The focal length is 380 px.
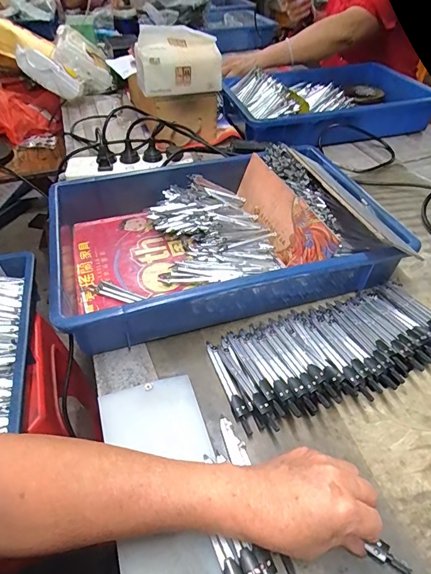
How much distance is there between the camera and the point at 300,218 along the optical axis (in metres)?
0.49

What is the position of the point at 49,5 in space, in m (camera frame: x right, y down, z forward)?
(-0.527, -0.892, 1.192)

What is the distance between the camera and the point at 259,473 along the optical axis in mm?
282

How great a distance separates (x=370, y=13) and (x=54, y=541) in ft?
3.45

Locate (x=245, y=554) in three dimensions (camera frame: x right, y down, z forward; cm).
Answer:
(2.2, 19.8, 27.8)

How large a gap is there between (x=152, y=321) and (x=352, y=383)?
21.2 cm

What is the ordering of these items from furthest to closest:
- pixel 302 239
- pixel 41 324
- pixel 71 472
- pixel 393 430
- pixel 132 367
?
pixel 41 324, pixel 302 239, pixel 132 367, pixel 393 430, pixel 71 472

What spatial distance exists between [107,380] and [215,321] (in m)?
0.14

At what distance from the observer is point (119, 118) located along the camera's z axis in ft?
2.76

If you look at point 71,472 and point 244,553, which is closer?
point 71,472

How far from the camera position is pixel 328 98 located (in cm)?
72.6

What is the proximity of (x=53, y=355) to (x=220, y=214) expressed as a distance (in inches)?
16.07

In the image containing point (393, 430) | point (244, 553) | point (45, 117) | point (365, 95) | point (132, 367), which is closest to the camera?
point (244, 553)

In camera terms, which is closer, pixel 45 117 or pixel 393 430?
pixel 393 430

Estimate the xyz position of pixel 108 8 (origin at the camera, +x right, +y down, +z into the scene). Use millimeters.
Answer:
(-375, -977, 1318)

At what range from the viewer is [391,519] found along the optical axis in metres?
0.31

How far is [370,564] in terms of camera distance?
0.944 feet

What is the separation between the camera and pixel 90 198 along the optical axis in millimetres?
570

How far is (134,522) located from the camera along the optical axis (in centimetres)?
25.1

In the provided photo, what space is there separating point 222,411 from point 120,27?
121.5 centimetres

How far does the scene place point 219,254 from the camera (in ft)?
1.67

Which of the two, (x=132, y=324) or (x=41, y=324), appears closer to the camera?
(x=132, y=324)

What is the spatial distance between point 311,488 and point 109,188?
48.2cm
